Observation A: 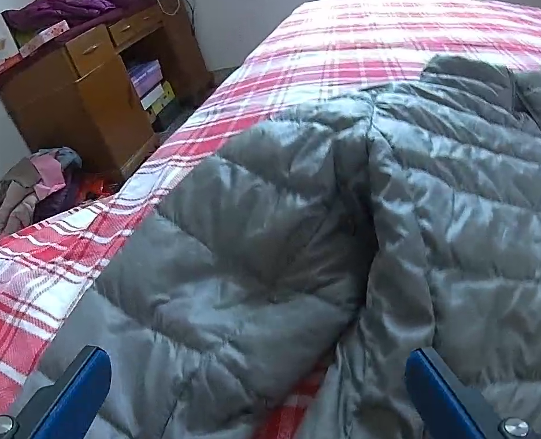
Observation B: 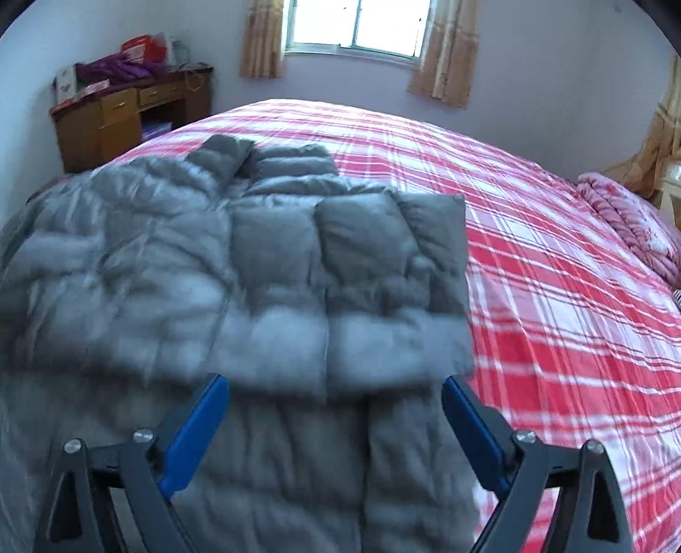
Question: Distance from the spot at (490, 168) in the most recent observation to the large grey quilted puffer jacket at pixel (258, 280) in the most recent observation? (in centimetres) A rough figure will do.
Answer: I'd say 73 cm.

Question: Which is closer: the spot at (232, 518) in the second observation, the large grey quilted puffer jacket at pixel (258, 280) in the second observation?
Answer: The spot at (232, 518) in the second observation is the nearer one.

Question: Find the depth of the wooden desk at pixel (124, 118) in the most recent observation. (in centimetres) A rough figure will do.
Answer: 107 cm.

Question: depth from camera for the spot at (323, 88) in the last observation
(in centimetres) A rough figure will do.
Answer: Estimated at 176 cm.

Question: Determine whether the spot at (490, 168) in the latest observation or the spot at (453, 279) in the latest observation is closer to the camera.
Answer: the spot at (453, 279) in the latest observation

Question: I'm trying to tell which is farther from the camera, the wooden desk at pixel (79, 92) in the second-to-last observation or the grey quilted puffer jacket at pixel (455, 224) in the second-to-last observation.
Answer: That's the wooden desk.

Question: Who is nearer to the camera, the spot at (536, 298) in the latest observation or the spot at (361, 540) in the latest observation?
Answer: Going with the spot at (361, 540) in the latest observation.

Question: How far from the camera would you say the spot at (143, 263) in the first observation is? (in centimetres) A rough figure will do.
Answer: Depth: 23 cm.

